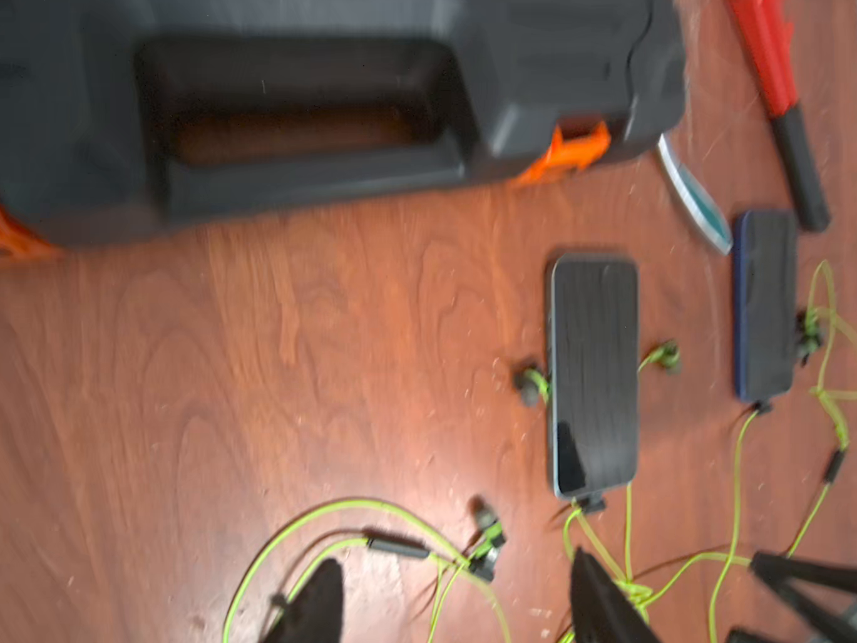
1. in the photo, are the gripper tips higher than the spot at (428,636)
yes
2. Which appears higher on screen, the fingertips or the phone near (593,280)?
the phone near (593,280)
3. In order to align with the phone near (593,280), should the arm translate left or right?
right
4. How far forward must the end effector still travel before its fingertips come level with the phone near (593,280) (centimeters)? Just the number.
19.6
